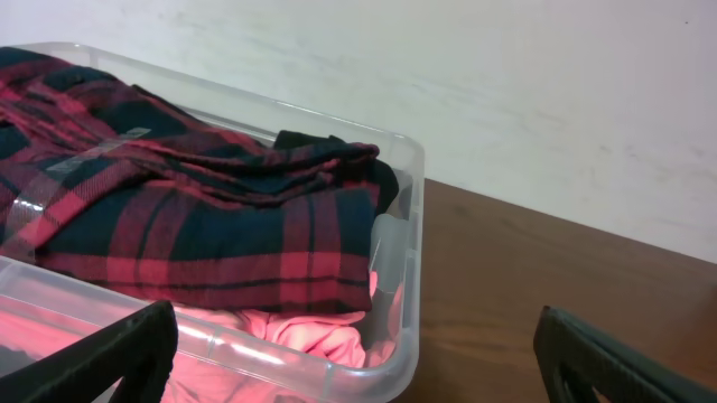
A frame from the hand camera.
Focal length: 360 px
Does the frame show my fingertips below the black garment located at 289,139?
yes

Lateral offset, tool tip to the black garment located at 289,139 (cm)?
6.5 centimeters to the left

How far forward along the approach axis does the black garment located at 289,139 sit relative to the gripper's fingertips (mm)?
270 millimeters

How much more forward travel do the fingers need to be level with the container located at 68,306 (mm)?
55 millimeters

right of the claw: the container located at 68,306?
no

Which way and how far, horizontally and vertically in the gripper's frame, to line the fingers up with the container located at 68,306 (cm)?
12.9 centimeters to the left, then 4.0 centimeters down

